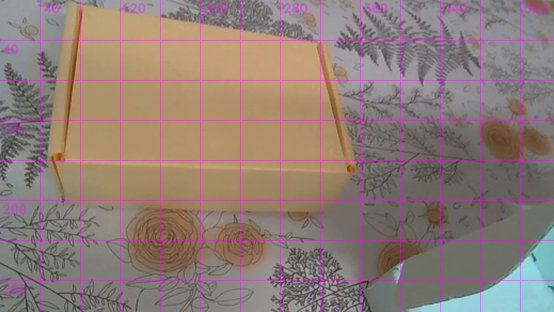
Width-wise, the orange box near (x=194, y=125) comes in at 0.152 meters.
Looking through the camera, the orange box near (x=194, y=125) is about 0.212 meters away.
